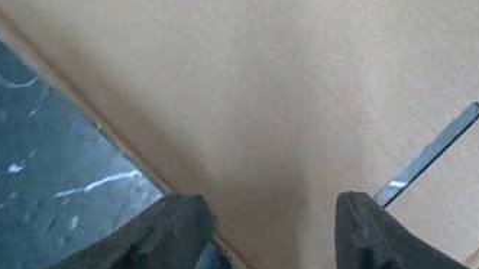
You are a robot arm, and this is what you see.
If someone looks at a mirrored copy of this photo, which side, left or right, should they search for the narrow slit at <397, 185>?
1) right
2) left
2)
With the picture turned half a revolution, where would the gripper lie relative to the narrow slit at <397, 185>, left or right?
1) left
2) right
2)
